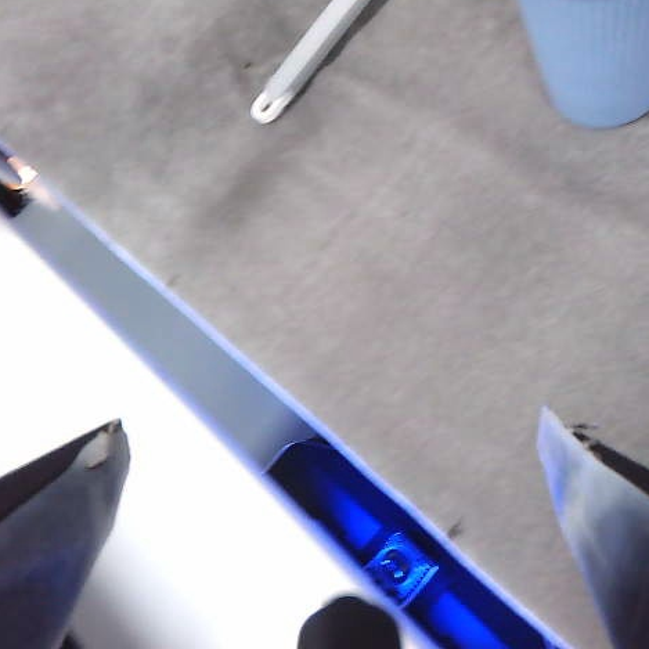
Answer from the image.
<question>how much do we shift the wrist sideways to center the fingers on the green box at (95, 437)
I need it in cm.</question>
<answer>Not in view</answer>
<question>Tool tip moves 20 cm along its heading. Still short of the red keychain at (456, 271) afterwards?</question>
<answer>Not in view</answer>
